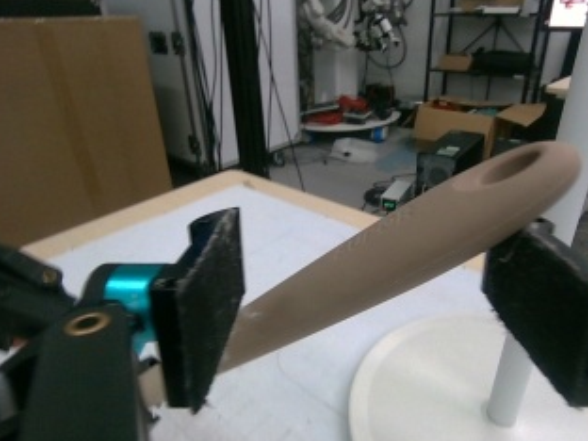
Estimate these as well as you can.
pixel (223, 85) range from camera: 165 cm
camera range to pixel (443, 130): 256 cm
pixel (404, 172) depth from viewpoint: 248 cm
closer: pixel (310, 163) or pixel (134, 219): pixel (134, 219)
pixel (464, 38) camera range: 300 cm
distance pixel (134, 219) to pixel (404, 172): 209 cm
